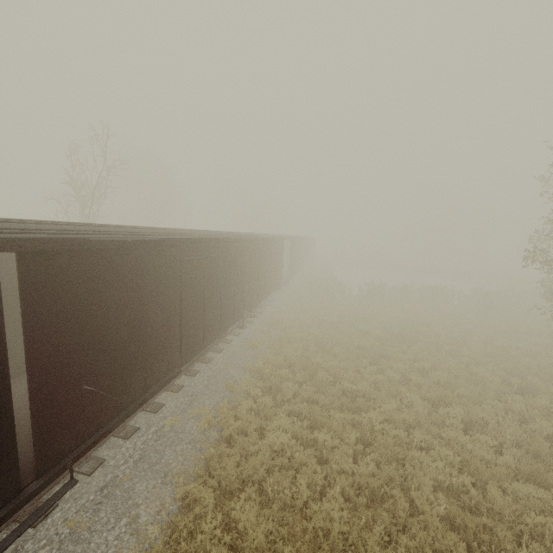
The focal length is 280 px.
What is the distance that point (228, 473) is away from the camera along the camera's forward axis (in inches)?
241

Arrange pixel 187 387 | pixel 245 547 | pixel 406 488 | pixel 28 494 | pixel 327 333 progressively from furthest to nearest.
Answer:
1. pixel 327 333
2. pixel 187 387
3. pixel 406 488
4. pixel 245 547
5. pixel 28 494

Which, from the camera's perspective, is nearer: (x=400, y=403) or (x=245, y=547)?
(x=245, y=547)

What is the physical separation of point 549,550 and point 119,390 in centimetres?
852

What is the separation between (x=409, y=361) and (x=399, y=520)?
8.03 m

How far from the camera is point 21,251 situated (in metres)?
3.50

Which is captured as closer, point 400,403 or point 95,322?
point 95,322

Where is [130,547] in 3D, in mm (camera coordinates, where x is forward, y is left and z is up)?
(4598, 2435, -4504)

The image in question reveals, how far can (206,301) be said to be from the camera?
9023 mm

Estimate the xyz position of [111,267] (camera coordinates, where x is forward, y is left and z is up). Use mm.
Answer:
(5090, 3046, 167)

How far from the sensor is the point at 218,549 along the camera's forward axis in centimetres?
465

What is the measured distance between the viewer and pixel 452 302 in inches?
931

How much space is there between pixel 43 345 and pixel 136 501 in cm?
361

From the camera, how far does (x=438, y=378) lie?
1056cm

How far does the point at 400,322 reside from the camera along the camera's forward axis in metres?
17.1

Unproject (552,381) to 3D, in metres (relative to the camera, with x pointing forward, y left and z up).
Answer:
(10.67, -10.66, -4.05)

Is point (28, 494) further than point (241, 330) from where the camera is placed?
No

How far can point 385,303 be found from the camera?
22609 millimetres

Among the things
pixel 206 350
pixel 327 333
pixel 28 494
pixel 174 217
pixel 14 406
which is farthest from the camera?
pixel 174 217

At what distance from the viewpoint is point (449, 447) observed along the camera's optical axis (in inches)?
294

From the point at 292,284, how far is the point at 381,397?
1955 cm
